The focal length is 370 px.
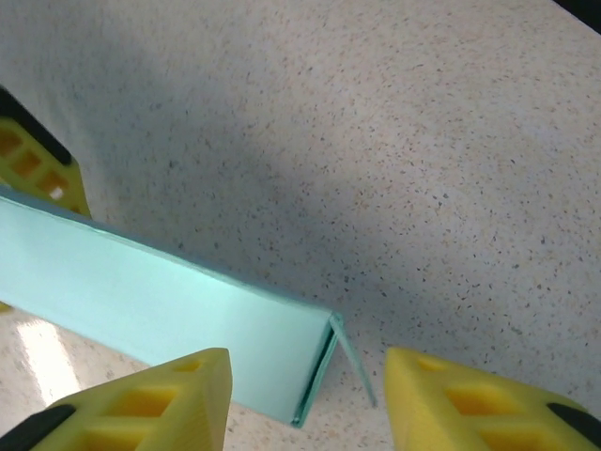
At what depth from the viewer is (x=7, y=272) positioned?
0.447ft

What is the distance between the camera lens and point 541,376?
0.779 feet

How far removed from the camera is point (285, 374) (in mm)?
124

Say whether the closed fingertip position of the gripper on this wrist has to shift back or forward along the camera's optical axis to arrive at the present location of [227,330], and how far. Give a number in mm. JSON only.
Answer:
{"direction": "forward", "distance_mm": 33}

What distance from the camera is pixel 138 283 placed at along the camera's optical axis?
13.2 centimetres

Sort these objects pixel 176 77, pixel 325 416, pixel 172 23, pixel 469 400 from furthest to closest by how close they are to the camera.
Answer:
pixel 172 23 → pixel 176 77 → pixel 325 416 → pixel 469 400

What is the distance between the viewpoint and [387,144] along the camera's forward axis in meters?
0.31

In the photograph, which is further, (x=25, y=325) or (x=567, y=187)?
(x=567, y=187)

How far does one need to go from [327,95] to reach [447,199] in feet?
0.46

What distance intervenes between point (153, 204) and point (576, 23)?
1.455 feet

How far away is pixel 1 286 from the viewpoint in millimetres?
135

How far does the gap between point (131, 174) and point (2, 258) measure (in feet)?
0.56

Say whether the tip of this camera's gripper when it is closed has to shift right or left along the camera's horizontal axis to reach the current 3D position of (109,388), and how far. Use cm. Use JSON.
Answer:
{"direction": "left", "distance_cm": 3.9}

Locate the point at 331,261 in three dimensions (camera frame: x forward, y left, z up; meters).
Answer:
(0.268, -0.021, -0.023)

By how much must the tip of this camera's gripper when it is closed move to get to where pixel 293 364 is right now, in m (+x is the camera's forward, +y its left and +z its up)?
(0.032, 0.004, -0.011)

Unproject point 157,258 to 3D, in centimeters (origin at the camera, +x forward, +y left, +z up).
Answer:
(13.4, 5.3, -1.1)

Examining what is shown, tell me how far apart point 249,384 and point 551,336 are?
226 millimetres

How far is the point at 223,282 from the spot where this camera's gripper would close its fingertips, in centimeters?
5.0

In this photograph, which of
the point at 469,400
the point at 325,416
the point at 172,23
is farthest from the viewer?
the point at 172,23

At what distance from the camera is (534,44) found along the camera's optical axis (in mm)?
357

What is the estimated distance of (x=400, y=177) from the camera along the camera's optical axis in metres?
0.30

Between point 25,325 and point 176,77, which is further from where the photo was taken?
point 176,77

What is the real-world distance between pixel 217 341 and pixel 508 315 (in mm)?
215

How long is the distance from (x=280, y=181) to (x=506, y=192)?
0.593 feet

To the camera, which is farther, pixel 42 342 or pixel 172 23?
pixel 172 23

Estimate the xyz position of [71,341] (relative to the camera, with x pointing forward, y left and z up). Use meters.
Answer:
(0.244, 0.154, -0.075)

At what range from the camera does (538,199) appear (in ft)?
0.95
